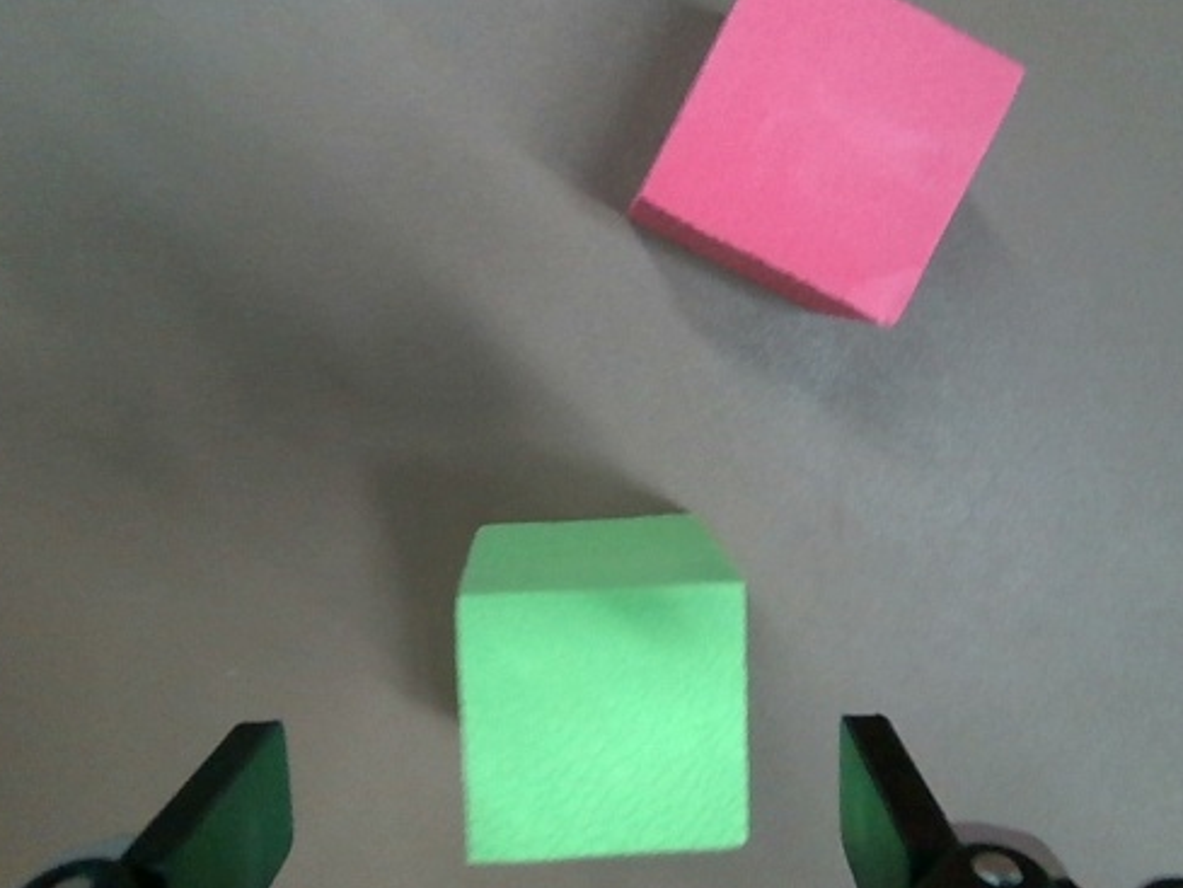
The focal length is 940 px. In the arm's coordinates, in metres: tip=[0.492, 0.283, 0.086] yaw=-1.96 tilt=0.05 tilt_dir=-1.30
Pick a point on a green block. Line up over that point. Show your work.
Green block: at (598, 627)
Spot straight below the gripper: (568, 656)
Gap right in the image ≈ 0.006 m
Gap up in the image ≈ 0.007 m
Image right, in the arm's axes = (cos(yaw), sin(yaw)) = (cos(-1.96), sin(-1.96)) = (-0.379, -0.925)
Image up, in the arm's axes = (-sin(yaw), cos(yaw)) = (0.925, -0.379)
Move = gap right × image right + gap up × image up = 0.006 × (-0.379, -0.925) + 0.007 × (0.925, -0.379) = (0.004, -0.008) m
Target = tip + move = (0.492, 0.283) + (0.004, -0.008) = (0.496, 0.275) m
Distance to move = √(0.004² + (-0.008)²) = 0.009 m
Lined up before the move (within 0.02 m)? 0.009 < 0.02, so yes
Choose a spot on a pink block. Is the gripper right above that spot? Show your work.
Pink block: at (840, 119)
Spot straight below the gripper: (568, 656)
Gap right in the image ≈ 0.057 m
Gap up in the image ≈ 0.112 m
Image right, in the arm's axes = (cos(yaw), sin(yaw)) = (cos(-1.96), sin(-1.96)) = (-0.379, -0.925)
Image up, in the arm's axes = (-sin(yaw), cos(yaw)) = (0.925, -0.379)
Move = gap right × image right + gap up × image up = 0.057 × (-0.379, -0.925) + 0.112 × (0.925, -0.379) = (0.082, -0.095) m
Target = tip + move = (0.492, 0.283) + (0.082, -0.095) = (0.574, 0.188) m
Distance to move = √(0.082² + (-0.095)²) = 0.125 m
Lined up (within 0.02 m)? 0.125 ≥ 0.02, so no
